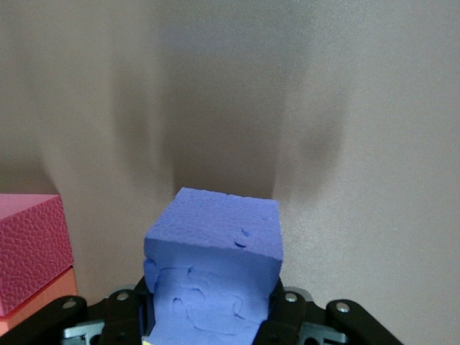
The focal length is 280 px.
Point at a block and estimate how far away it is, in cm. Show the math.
Position in the image: (213, 247)
Opposite edges: (144, 266), (280, 266)
Apparent size = 280 - 144 = 136 px
Physical size: about 5.8 cm
Distance from the camera = focal length * physical size / apparent size = 280 * 5.8 / 136 = 11.9 cm
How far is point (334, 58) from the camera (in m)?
0.16
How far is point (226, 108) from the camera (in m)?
0.17
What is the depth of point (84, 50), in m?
0.18
